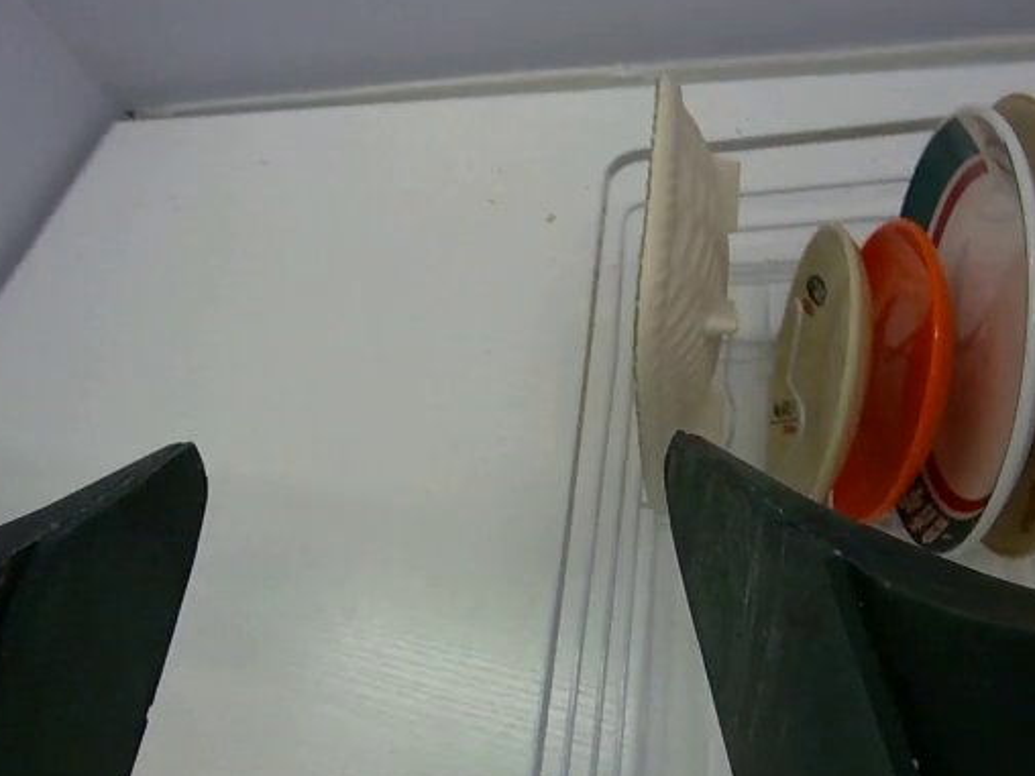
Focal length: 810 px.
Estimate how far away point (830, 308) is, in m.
0.38
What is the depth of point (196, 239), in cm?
76.9
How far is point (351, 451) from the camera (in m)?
0.57
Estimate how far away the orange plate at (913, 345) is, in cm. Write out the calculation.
Actual span ≈ 13.0 cm
Opposite edges: (882, 516), (917, 225)
Span in pixels = √((917 − 882)² + (516 − 225)²) = 293 px
Depth = focal length × actual span ÷ span in pixels = 810 × 13.0 ÷ 293 = 35.9 cm
